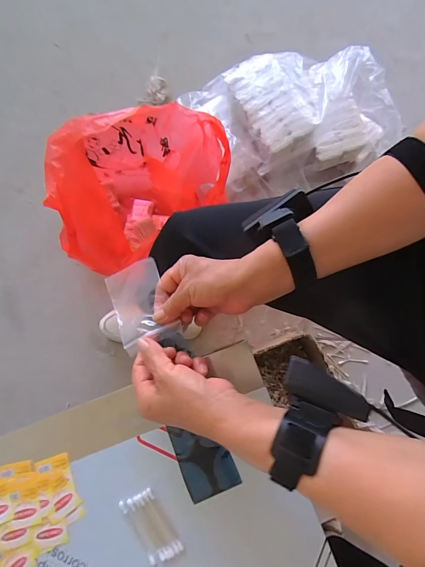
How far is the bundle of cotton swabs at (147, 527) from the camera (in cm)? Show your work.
Opposite edges: (135, 495), (171, 560)
Real size ≈ 8.3 cm
Size in the image = √((171 − 135)² + (560 − 495)²) = 74 px
Focal length ≈ 320 px
Distance = focal length × real size ÷ size in the image = 320 × 8.3 ÷ 74 = 35.9 cm
